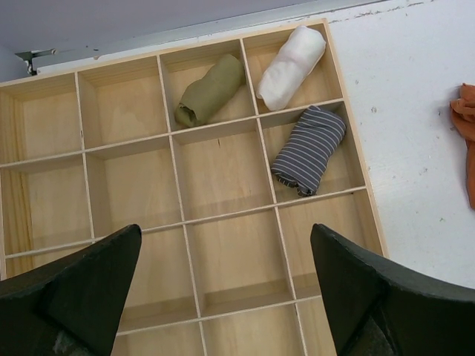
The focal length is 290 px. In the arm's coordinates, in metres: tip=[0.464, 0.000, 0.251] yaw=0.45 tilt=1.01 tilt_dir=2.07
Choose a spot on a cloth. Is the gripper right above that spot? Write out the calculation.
Cloth: pixel (299, 166)
Spot straight below the gripper: (244, 228)
Offset right in the image ≈ 0.064 m
Offset up in the image ≈ 0.071 m
Image right, in the arm's axes = (cos(yaw), sin(yaw)) = (cos(0.45), sin(0.45)) = (0.900, 0.435)
Image up, in the arm's axes = (-sin(yaw), cos(yaw)) = (-0.435, 0.900)
Move = offset right × image right + offset up × image up = 0.064 × (0.900, 0.435) + 0.071 × (-0.435, 0.900) = (0.027, 0.092) m
Goal = tip + move = (0.464, 0.000) + (0.027, 0.092) = (0.491, 0.092) m
Length of the move = √(0.027² + 0.092²) = 0.096 m
Lined up (within 0.02 m)? 0.096 ≥ 0.02, so no
